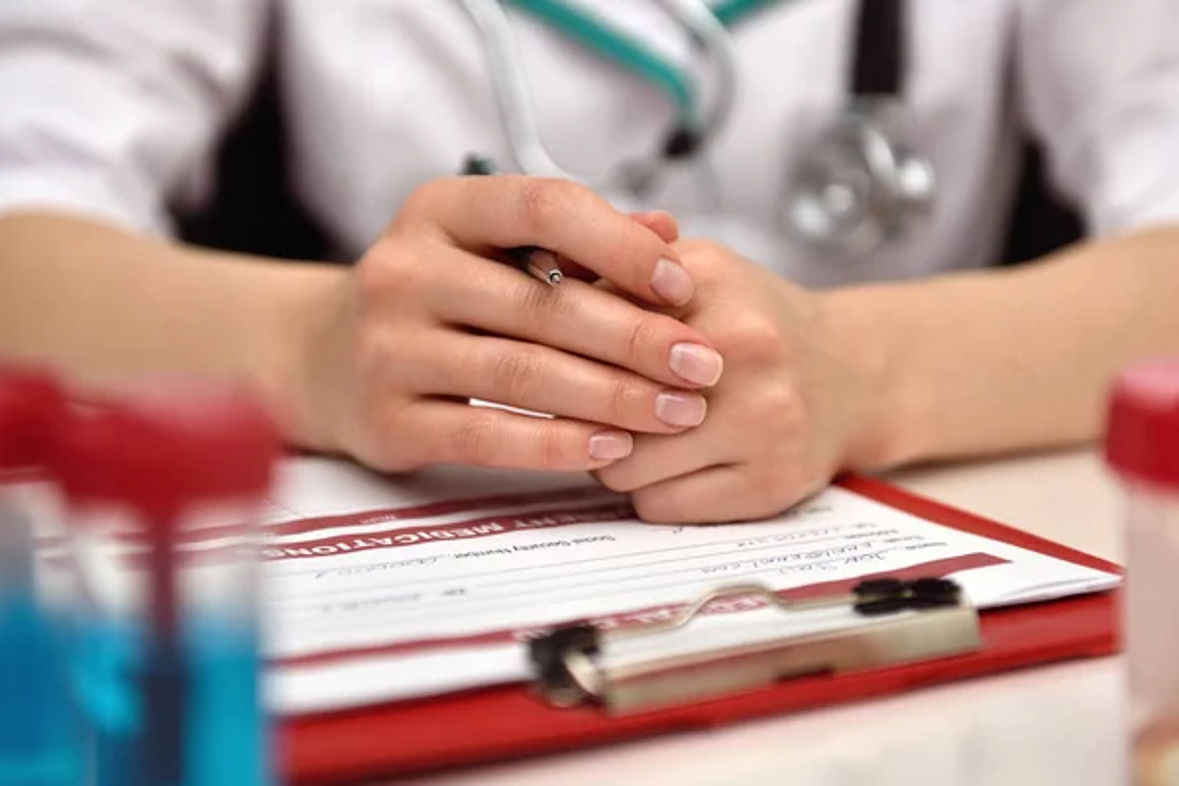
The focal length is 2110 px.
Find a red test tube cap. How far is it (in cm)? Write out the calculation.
Location: (169, 450)
Edges: (56, 460), (278, 441)
Apparent size = √((278 - 56)² + (460 - 441)²) = 223 px
Actual size ≈ 3.7 cm
Distance from the camera = focal length × actual size / apparent size = 2110 × 3.7 / 223 = 35.0 cm
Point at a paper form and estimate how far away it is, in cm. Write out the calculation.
Location: (547, 570)
Edges: (122, 547), (1113, 578)
Apparent size = √((1113 - 122)² + (578 - 547)²) = 991 px
Actual size ≈ 23.3 cm
Distance from the camera = focal length × actual size / apparent size = 2110 × 23.3 / 991 = 49.6 cm
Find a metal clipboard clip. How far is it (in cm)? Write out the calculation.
Location: (753, 661)
Edges: (537, 680), (977, 614)
Apparent size = √((977 - 537)² + (680 - 614)²) = 445 px
Actual size ≈ 9.2 cm
Distance from the camera = focal length × actual size / apparent size = 2110 × 9.2 / 445 = 43.6 cm
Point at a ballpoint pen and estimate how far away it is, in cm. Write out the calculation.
Location: (519, 254)
Edges: (468, 156), (551, 283)
Apparent size = √((551 - 468)² + (283 - 156)²) = 152 px
Actual size ≈ 3.9 cm
Distance from the camera = focal length × actual size / apparent size = 2110 × 3.9 / 152 = 54.1 cm
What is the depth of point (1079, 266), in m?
0.68
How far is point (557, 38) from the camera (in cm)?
75.8
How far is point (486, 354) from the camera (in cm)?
54.0
